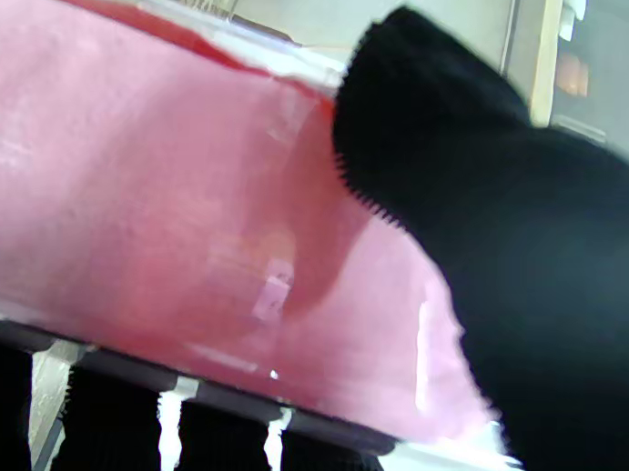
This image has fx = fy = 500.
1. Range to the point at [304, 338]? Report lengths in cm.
7.7 cm, roughly.
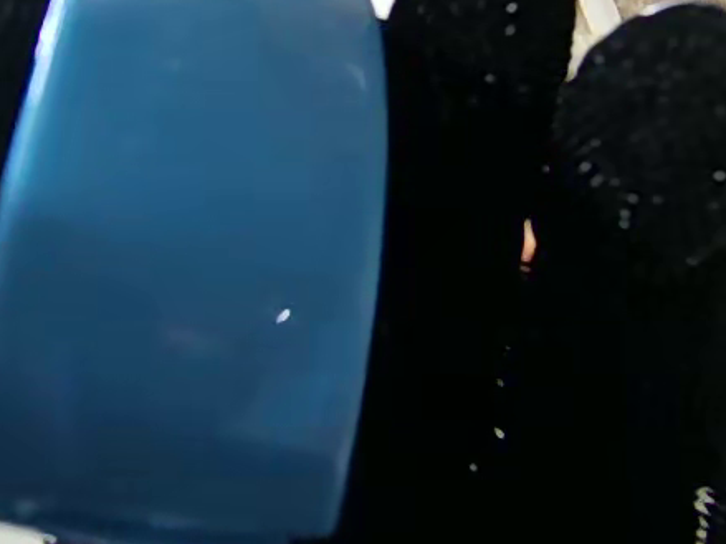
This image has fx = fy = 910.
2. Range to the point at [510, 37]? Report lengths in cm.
9.4 cm, roughly.
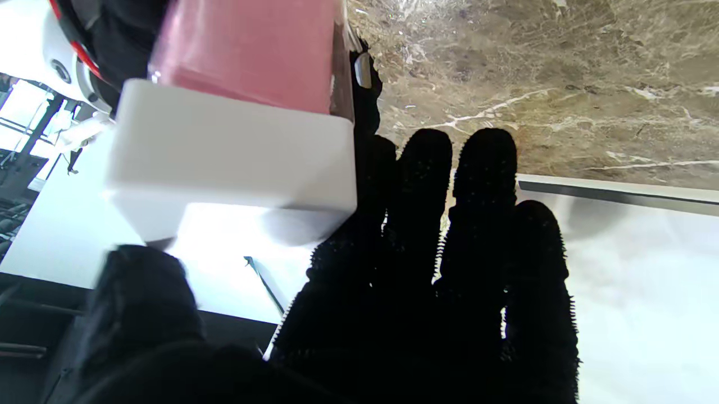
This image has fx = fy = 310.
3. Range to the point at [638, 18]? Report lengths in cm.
21.0 cm, roughly.
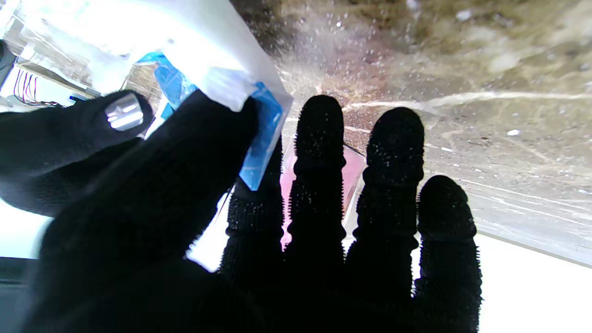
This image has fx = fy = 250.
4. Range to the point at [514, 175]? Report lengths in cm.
14.5 cm, roughly.
